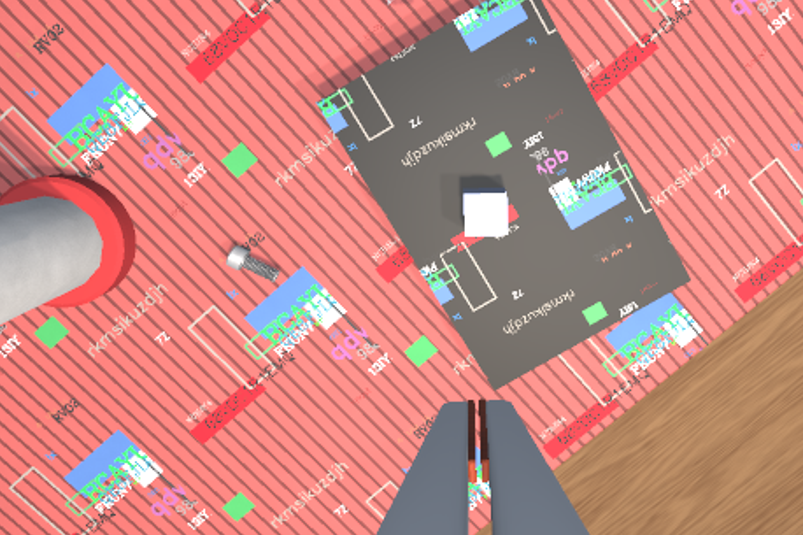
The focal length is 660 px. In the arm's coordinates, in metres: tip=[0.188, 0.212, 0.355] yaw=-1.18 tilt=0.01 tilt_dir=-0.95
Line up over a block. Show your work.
Block: pixel (484, 211)
Spot straight below the gripper: (466, 209)
Gap right in the picture: about 0.011 m
Gap up in the picture: about -0.001 m
Picture right, in the arm's axes = (cos(yaw), sin(yaw)) = (cos(-1.18), sin(-1.18)) = (0.381, -0.925)
Picture up, in the arm's axes = (-sin(yaw), cos(yaw)) = (0.925, 0.381)
Move = gap right * picture right + gap up * picture up = 0.011 * (0.381, -0.925) + (-0.001) * (0.925, 0.381) = (0.003, -0.011) m
Goal = tip + move = (0.188, 0.212) + (0.003, -0.011) = (0.191, 0.201) m
Length of the move = sqrt(0.003^2 + (-0.011)^2) = 0.011 m
Lined up to begin with (within 0.02 m)? 0.011 < 0.02, so yes
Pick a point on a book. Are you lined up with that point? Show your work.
Book: pixel (523, 142)
Spot straight below the gripper: (466, 209)
Gap right in the picture: about 0.038 m
Gap up in the picture: about 0.038 m
Picture right, in the arm's axes = (cos(yaw), sin(yaw)) = (cos(-1.18), sin(-1.18)) = (0.381, -0.925)
Picture up, in the arm's axes = (-sin(yaw), cos(yaw)) = (0.925, 0.381)
Move = gap right * picture right + gap up * picture up = 0.038 * (0.381, -0.925) + 0.038 * (0.925, 0.381) = (0.050, -0.021) m
Goal = tip + move = (0.188, 0.212) + (0.050, -0.021) = (0.238, 0.191) m
Length of the move = sqrt(0.050^2 + (-0.021)^2) = 0.054 m
Lined up (within 0.02 m)? 0.054 >= 0.02, so no
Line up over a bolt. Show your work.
Bolt: pixel (249, 263)
Spot straight below the gripper: (466, 209)
Gap right in the picture: about -0.151 m
Gap up in the picture: about -0.041 m
Picture right, in the arm's axes = (cos(yaw), sin(yaw)) = (cos(-1.18), sin(-1.18)) = (0.381, -0.925)
Picture up, in the arm's axes = (-sin(yaw), cos(yaw)) = (0.925, 0.381)
Move = gap right * picture right + gap up * picture up = -0.151 * (0.381, -0.925) + (-0.041) * (0.925, 0.381) = (-0.095, 0.124) m
Goal = tip + move = (0.188, 0.212) + (-0.095, 0.124) = (0.093, 0.336) m
Length of the move = sqrt((-0.095)^2 + 0.124^2) = 0.156 m
Lined up to begin with (within 0.02 m)? 0.156 >= 0.02, so no
